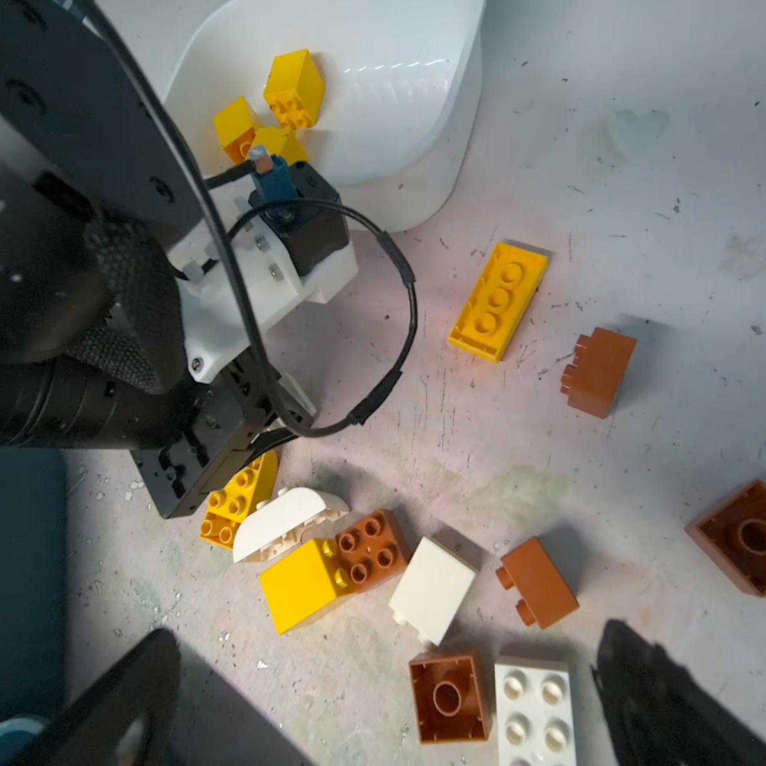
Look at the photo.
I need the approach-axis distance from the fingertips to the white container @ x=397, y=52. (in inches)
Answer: 13.8 in
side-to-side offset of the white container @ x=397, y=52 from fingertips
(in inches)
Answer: right 0.7 in
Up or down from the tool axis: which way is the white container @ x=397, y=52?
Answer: up
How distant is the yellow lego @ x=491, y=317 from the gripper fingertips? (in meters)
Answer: 0.197 m
